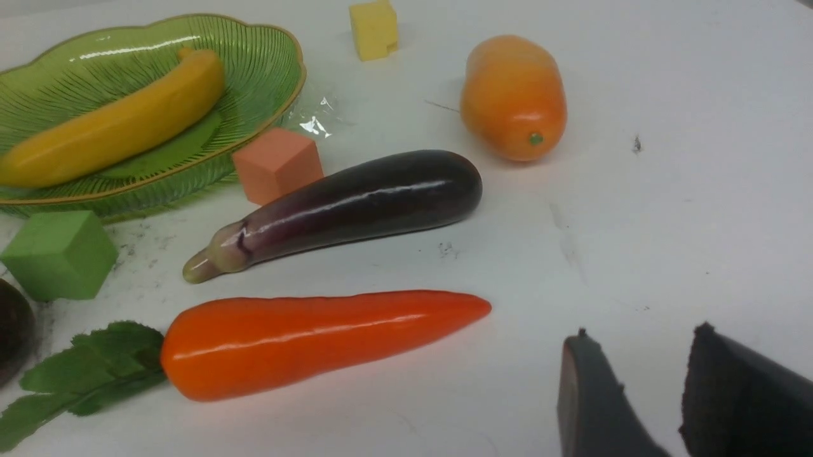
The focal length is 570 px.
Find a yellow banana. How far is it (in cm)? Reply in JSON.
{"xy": [119, 131], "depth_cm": 36.7}
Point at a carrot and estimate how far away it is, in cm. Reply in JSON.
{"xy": [246, 344], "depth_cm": 24.7}
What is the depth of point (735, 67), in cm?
43.7
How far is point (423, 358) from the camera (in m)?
0.271
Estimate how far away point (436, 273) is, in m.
0.310
